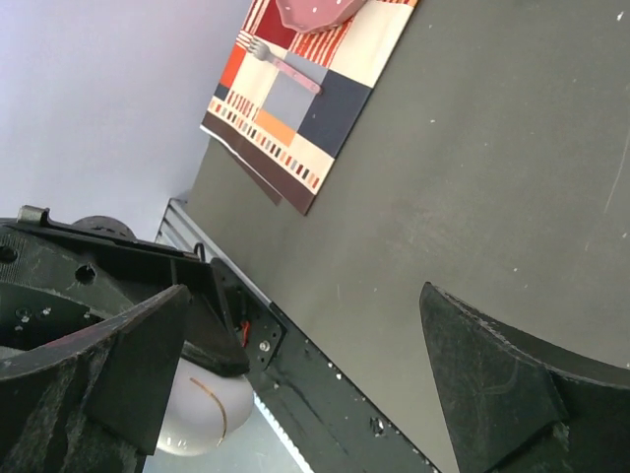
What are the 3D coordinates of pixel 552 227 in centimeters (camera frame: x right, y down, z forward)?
(19.3, -1.0, 31.0)

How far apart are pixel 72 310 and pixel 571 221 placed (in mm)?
344

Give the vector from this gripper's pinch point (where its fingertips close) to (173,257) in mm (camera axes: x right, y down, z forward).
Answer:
(-69, -11, 50)

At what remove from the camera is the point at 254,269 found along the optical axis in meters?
0.560

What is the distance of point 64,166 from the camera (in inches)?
23.86

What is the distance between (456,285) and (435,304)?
0.245 metres

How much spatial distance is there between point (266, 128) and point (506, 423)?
545mm

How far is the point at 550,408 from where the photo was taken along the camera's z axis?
70 mm

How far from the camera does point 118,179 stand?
2.186 feet

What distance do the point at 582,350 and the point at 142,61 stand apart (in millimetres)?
677

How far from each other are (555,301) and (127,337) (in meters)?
0.316

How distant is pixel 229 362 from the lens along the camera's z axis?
148 mm

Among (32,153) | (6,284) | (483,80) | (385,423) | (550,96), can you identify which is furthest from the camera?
(32,153)

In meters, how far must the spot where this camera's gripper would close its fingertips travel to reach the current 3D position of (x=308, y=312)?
0.338

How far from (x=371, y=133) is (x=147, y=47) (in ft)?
1.329

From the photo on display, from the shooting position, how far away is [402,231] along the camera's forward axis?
0.404m

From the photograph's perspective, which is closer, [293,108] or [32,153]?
[293,108]

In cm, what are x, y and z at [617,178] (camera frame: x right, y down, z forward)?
(22.6, -4.5, 28.5)

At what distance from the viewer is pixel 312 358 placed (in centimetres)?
46.5

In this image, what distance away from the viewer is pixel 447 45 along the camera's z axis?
39.2 centimetres

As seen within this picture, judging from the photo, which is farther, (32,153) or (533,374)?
(32,153)

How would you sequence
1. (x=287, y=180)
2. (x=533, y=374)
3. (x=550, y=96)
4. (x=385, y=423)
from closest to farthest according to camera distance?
1. (x=533, y=374)
2. (x=550, y=96)
3. (x=385, y=423)
4. (x=287, y=180)

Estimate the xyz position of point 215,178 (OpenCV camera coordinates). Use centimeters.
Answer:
(-17.1, -10.4, 66.1)

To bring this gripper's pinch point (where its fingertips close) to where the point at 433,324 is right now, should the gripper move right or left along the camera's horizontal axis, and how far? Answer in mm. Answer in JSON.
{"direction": "right", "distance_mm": 45}

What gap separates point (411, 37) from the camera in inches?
16.58

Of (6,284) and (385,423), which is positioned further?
(385,423)

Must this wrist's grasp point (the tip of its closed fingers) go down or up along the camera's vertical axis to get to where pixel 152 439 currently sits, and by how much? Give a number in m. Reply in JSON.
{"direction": "down", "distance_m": 0.039}
